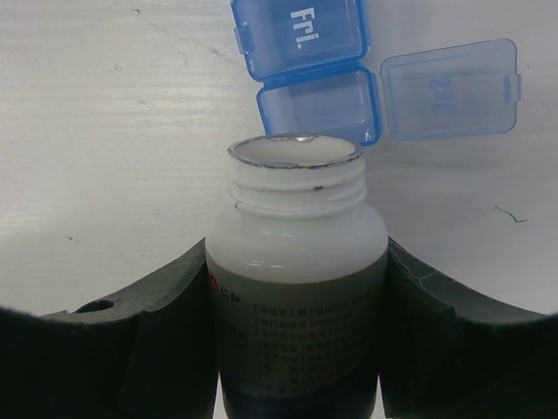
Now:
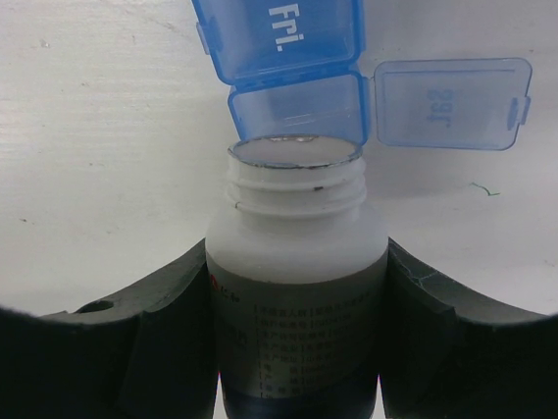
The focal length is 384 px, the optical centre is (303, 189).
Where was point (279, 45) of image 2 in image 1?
[299, 43]
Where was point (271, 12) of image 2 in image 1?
[292, 15]
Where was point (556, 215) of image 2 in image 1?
out of view
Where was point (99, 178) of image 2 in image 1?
[142, 194]
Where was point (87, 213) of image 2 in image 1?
[126, 232]
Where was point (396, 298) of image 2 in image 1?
on the gripper
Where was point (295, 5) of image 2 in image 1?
[311, 9]
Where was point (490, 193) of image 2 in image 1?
[517, 220]
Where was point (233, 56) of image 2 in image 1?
[262, 55]
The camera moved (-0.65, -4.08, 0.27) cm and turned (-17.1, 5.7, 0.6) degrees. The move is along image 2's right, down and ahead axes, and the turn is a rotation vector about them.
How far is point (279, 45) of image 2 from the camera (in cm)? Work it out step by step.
In image 1: (299, 43)
Lens distortion: small
With the camera's turn undone = (299, 43) rotated by (17.1, -5.7, -0.6) degrees = (253, -112)
Parallax in y = -112 - 45 = -157 px
Pixels from centre = -112 - 189 = -301 px
Depth = (focal length * move down - pixels from centre * move ahead) / parallax = (384 * (-4.08) - (-301) * 0.27) / (-157) = (-1566.72 - (-81.27)) / (-157) = -1485.45 / (-157) = 9.5 cm
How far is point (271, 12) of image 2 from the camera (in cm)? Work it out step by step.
In image 1: (292, 15)
Lens distortion: small
With the camera's turn undone = (292, 15) rotated by (17.1, -5.7, -0.6) degrees = (244, -153)
Parallax in y = -153 - 12 = -165 px
Pixels from centre = -153 - 189 = -342 px
Depth = (focal length * move down - pixels from centre * move ahead) / parallax = (384 * (-4.08) - (-342) * 0.27) / (-165) = (-1566.72 - (-92.34)) / (-165) = -1474.38 / (-165) = 8.9 cm
